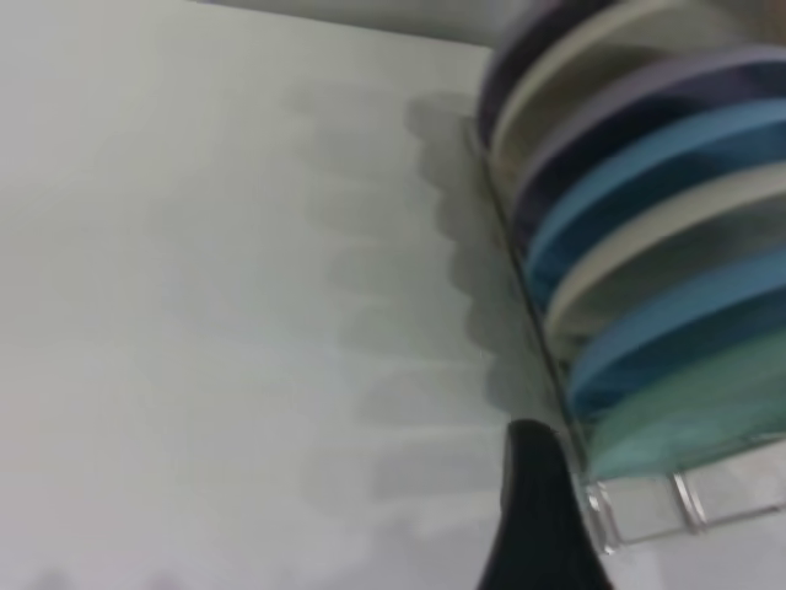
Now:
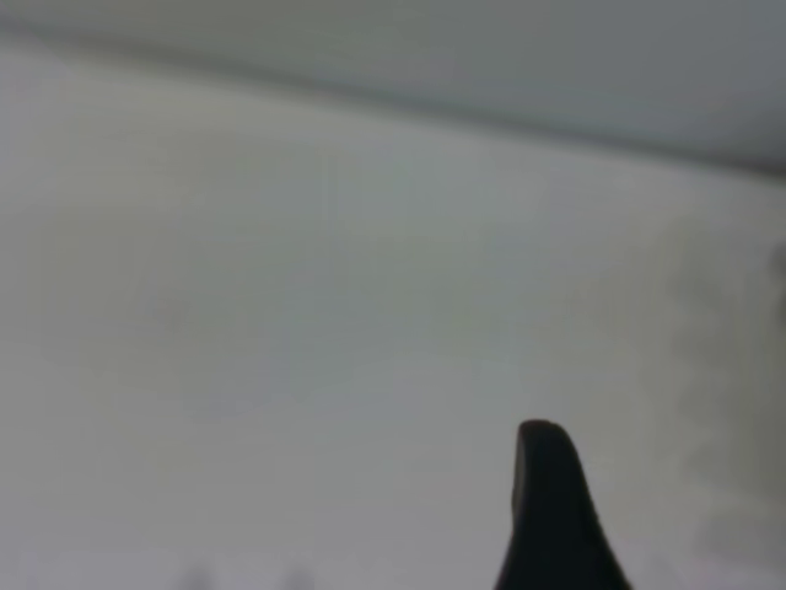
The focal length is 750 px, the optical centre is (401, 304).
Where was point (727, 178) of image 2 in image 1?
[357, 30]
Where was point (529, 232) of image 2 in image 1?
[129, 98]
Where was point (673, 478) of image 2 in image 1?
[325, 356]
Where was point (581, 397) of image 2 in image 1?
[214, 286]
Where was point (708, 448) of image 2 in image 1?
[359, 317]
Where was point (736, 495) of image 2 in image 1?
[390, 361]
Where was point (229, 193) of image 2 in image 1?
out of view
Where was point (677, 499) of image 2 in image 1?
[331, 377]
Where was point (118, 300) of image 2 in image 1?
out of view
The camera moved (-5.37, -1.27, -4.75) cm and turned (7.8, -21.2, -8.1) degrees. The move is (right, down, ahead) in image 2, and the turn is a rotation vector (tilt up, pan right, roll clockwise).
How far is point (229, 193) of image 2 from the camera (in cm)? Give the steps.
Same point in image 1: out of view, so can't triangulate
Depth: about 39.8 cm
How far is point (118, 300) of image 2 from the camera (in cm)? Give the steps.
Same point in image 1: out of view, so can't triangulate
Depth: about 35.5 cm
